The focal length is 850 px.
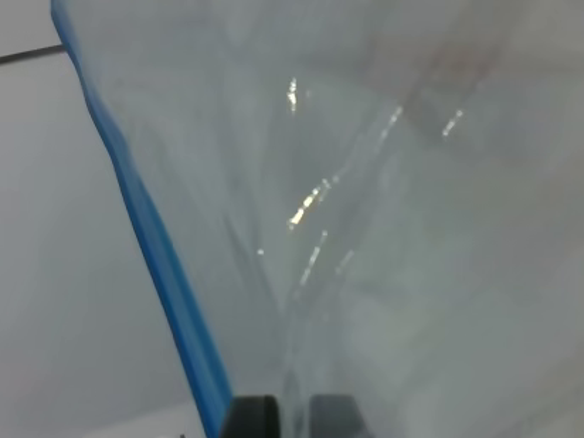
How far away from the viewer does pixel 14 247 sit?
2.728 feet

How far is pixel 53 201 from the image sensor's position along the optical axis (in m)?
0.821

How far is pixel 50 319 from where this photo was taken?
0.876 meters

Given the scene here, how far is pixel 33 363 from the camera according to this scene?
2.939 feet

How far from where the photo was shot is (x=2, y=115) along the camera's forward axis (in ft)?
2.574

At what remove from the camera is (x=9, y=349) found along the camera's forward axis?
0.881 m

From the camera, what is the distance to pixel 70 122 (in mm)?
797

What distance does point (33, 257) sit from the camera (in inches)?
33.12

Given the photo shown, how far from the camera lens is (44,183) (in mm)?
813

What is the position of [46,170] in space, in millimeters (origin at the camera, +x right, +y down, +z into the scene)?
(-234, -46, 809)

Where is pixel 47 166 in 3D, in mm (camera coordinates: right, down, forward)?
(-232, -50, 807)
